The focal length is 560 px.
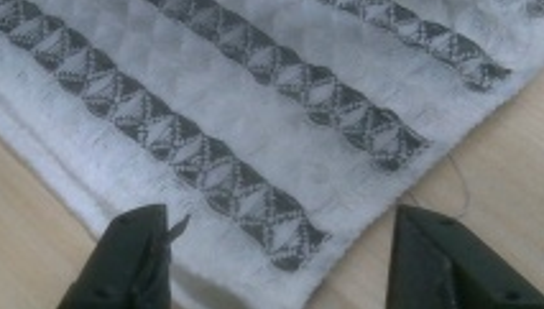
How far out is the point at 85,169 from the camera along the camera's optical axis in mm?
136

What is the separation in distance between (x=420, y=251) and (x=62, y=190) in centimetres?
8.7

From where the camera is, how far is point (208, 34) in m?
0.16

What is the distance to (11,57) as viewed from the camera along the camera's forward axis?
0.503ft

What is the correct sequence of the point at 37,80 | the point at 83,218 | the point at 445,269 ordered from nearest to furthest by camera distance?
the point at 445,269, the point at 83,218, the point at 37,80

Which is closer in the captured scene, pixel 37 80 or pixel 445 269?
pixel 445 269

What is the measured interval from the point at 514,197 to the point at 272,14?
84mm

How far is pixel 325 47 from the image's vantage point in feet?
0.54

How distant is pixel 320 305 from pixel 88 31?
0.332 ft

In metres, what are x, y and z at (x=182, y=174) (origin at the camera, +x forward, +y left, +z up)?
(0.137, 0.022, -0.005)

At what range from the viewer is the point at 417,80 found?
0.16 metres

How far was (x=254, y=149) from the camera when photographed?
0.14 metres

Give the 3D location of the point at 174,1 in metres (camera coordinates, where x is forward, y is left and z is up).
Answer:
(0.168, 0.029, 0.045)

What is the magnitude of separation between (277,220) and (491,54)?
0.08 m

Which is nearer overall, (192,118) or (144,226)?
(144,226)

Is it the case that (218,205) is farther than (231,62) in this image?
No

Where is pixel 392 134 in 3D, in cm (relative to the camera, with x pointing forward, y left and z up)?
(14.7, -3.1, 0.5)

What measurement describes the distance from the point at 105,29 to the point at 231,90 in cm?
4.2

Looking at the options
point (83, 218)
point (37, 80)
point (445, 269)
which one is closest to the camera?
point (445, 269)

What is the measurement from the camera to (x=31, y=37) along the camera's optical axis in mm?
157

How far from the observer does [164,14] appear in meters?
0.17

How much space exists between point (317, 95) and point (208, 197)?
4.3 centimetres

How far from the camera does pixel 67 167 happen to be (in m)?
0.14
